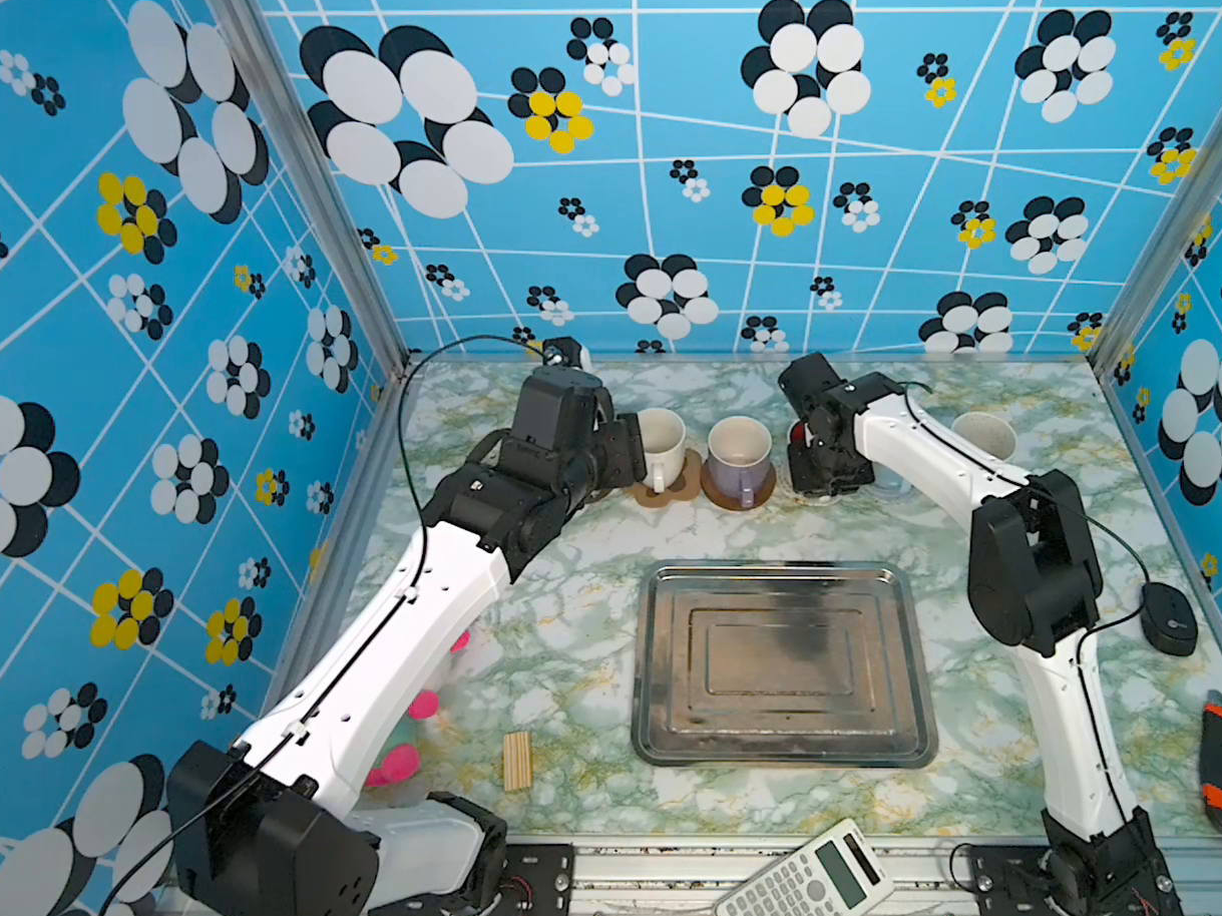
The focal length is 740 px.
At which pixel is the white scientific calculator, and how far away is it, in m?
(805, 900), 0.734 m
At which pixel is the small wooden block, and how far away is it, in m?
(516, 747), 0.826 m
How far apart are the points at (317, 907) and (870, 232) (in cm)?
98.9
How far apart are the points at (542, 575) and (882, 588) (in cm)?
44.6
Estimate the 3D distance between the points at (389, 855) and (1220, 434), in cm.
107.6
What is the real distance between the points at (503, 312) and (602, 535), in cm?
42.5
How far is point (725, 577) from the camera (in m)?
0.981
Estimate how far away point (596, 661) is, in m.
0.908
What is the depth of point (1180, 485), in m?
1.071
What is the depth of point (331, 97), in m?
0.927
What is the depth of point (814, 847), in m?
0.767
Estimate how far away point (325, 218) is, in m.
1.020
